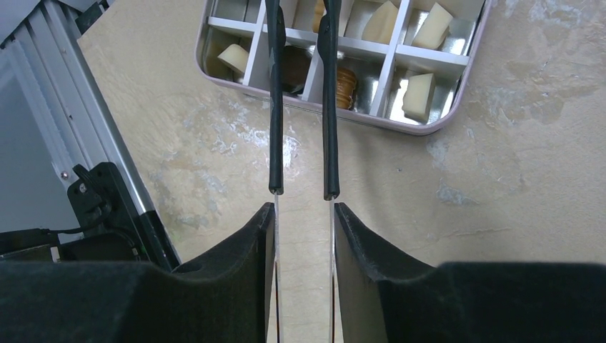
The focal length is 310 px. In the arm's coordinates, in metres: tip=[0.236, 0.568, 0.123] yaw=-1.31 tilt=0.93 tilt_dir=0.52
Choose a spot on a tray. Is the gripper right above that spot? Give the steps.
Tray: at (228, 26)
Spot straight below the gripper: (349, 195)
Error right in the image ≈ -0.075 m
Error up in the image ≈ 0.120 m
Image right, in the arm's axes = (cos(yaw), sin(yaw)) = (cos(-1.31), sin(-1.31)) = (0.258, -0.966)
Image up, in the arm's axes = (-sin(yaw), cos(yaw)) = (0.966, 0.258)
Move = error right × image right + error up × image up = -0.075 × (0.258, -0.966) + 0.120 × (0.966, 0.258) = (0.097, 0.103) m
Goal = tip + move = (0.236, 0.568) + (0.097, 0.103) = (0.333, 0.671) m
Length of the move = √(0.097² + 0.103²) = 0.141 m
Lined up (within 0.02 m)? 0.141 ≥ 0.02, so no
